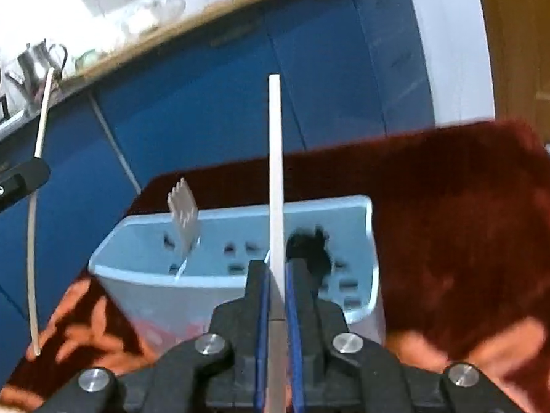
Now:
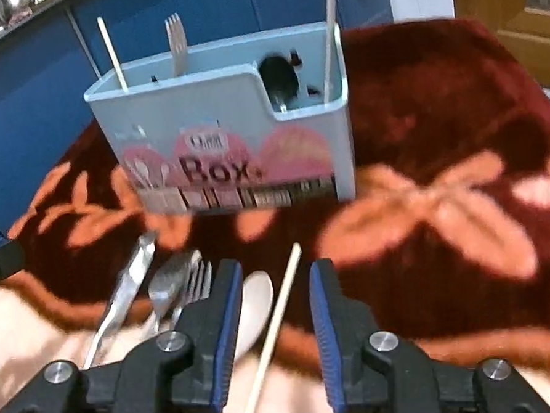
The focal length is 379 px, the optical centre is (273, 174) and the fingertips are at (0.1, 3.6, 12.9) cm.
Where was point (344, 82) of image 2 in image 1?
[375, 275]
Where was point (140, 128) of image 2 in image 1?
[146, 310]
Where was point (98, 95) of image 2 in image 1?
[102, 268]
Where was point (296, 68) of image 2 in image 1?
[325, 245]
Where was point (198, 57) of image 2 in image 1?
[212, 224]
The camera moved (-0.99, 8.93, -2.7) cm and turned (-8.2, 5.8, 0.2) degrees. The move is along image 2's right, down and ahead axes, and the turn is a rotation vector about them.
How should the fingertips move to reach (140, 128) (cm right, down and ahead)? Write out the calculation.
Same point in image 1: (146, 310)
Lens distortion: too large to triangulate
Depth ≈ 26.0 cm
Right of the camera ≈ -9.6 cm
Down from the camera ≈ -3.3 cm
Offset = (right, down, depth) - fingertips = (-9.6, -3.3, 26.0) - (0.1, 3.6, 12.9) = (-9.7, -6.9, 13.1) cm
Is that point where the fingertips would close? no
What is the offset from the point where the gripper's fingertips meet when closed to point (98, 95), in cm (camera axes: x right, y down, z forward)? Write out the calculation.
Same point in image 1: (102, 268)
Lens distortion: too large to triangulate
Depth ≈ 25.4 cm
Right of the camera ≈ -13.0 cm
Down from the camera ≈ -5.9 cm
Offset = (right, down, depth) - fingertips = (-13.0, -5.9, 25.4) - (0.1, 3.6, 12.9) = (-13.1, -9.5, 12.5) cm
Is that point where the fingertips would close? no
